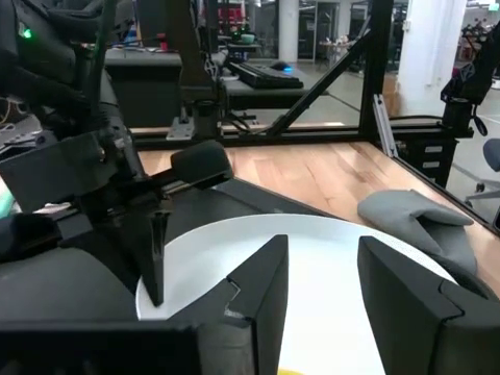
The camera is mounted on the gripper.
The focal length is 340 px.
> If you stood opposite the camera facing the lens, which side is the plate seen at (328, 347) on, right or left? Format: JSON
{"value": "left"}
> One statement says the plate seen at (328, 347) is right of the image centre; another says it is left. Which should be accepted, the second or the first? Format: JSON
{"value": "the first"}
